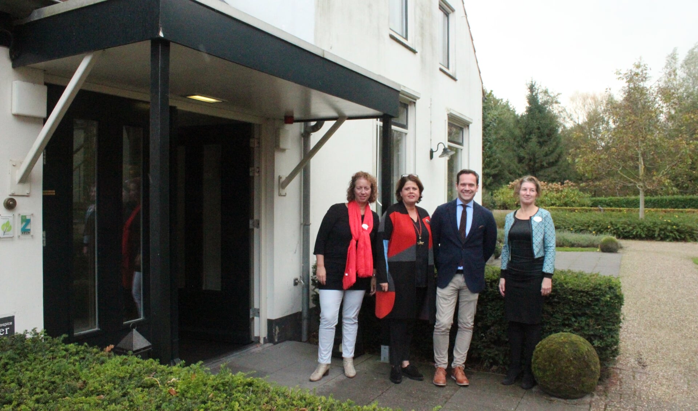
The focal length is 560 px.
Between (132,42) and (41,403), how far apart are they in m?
1.98

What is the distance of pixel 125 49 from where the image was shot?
11.3 feet

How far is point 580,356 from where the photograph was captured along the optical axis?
4.42 meters

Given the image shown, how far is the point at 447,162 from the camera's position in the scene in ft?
35.9

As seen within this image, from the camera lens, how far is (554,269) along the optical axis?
16.9 ft

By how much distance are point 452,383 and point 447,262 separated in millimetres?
1112

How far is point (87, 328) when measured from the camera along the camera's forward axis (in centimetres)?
443

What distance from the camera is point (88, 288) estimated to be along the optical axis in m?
4.45

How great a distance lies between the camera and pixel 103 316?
450 cm

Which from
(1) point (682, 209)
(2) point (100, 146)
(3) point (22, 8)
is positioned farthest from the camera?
(1) point (682, 209)

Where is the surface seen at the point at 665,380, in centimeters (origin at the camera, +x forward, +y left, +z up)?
(512, -290, -160)

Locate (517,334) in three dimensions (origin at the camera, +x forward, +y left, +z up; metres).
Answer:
(4.88, -1.48, -1.13)

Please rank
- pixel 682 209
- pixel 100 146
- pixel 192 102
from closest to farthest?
pixel 100 146, pixel 192 102, pixel 682 209

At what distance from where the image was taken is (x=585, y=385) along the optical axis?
444cm

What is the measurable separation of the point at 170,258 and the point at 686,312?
7.45 meters

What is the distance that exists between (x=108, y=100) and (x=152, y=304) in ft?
6.85

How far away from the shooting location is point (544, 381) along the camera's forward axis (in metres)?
4.53

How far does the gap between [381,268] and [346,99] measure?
152cm

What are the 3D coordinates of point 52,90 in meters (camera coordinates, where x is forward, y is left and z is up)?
(4.07, 2.17, 0.84)

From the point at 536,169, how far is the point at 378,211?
120 ft

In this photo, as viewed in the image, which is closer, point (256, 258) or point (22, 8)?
point (22, 8)

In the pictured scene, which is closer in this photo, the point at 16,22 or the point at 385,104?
the point at 16,22

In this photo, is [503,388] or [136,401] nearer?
[136,401]
